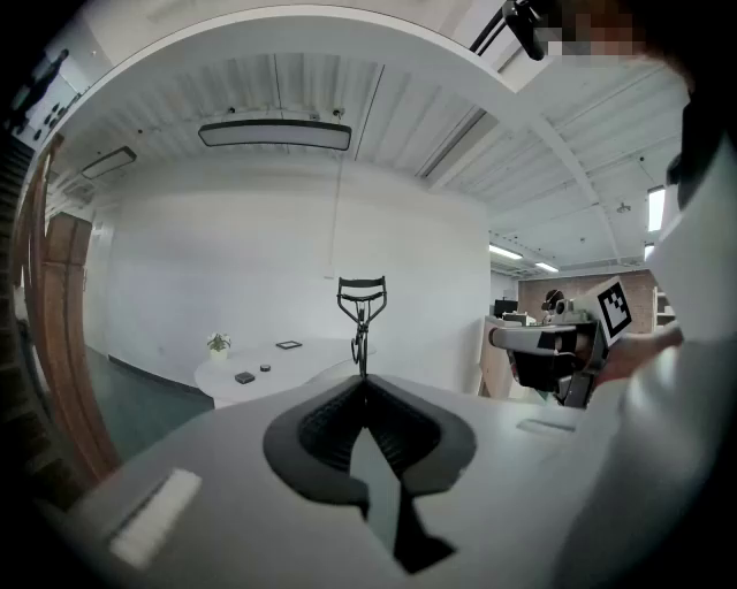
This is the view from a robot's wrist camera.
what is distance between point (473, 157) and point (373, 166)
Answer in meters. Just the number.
1.029
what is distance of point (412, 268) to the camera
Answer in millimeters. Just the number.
1720
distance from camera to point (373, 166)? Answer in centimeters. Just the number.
166.9
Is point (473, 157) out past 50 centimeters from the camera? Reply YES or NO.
YES
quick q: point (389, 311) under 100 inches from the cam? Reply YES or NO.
YES
